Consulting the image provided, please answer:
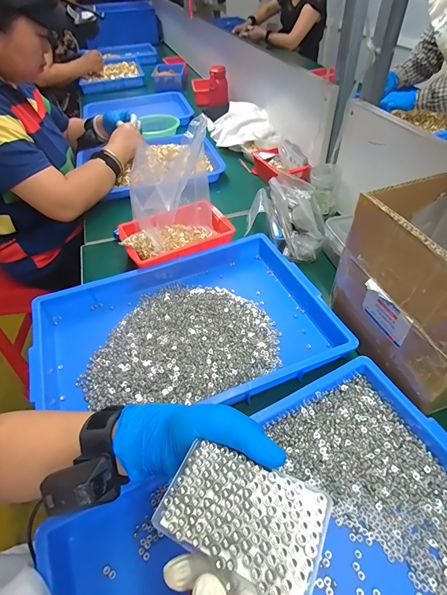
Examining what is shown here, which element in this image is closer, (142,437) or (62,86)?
(142,437)

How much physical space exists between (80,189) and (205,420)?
655 millimetres

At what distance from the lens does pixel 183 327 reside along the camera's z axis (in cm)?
51.5

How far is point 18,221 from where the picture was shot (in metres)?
0.79

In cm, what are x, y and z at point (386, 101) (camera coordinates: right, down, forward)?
(53.3, -64.2, 104.6)

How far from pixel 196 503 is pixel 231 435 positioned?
47 millimetres

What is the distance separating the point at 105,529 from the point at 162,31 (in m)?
2.75

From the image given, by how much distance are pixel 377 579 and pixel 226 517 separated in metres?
0.23

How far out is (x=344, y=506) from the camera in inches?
13.69

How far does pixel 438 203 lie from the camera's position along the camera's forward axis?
17.22 inches

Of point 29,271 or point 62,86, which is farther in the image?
point 62,86

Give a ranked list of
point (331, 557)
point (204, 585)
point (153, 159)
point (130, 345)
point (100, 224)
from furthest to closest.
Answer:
point (153, 159)
point (100, 224)
point (130, 345)
point (331, 557)
point (204, 585)

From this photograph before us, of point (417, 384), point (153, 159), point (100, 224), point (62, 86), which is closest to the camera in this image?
point (417, 384)

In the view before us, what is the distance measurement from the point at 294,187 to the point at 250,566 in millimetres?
658

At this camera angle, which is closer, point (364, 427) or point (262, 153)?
point (364, 427)

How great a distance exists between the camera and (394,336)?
390 mm

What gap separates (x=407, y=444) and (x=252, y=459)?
10.49 inches

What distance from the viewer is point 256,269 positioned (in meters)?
0.61

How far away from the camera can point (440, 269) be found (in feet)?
1.01

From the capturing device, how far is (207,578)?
17.0 cm

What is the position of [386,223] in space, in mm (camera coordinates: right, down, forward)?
(183, -83, 358)

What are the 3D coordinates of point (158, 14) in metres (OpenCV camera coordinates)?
(-0.424, -1.857, 2.098)

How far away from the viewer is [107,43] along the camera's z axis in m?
2.06
